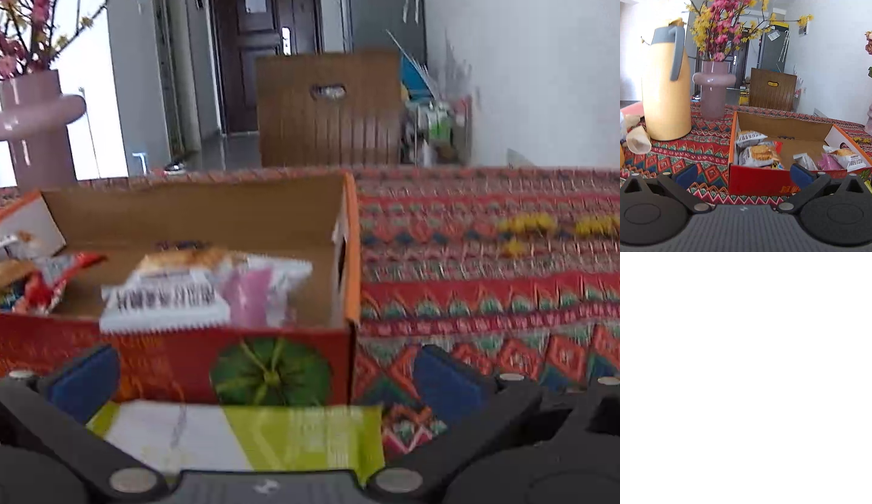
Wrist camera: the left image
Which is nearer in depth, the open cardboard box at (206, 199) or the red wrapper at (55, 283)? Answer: The closer one is the red wrapper.
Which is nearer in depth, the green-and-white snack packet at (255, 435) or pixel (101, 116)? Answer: The closer one is the green-and-white snack packet at (255, 435).
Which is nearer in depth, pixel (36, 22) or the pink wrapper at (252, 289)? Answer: The closer one is the pink wrapper at (252, 289).
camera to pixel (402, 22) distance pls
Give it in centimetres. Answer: It's roughly 270.0 cm from the lens.
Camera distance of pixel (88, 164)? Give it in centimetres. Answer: 272.1 cm, roughly.
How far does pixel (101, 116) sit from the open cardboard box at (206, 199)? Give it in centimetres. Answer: approx 265.6 cm
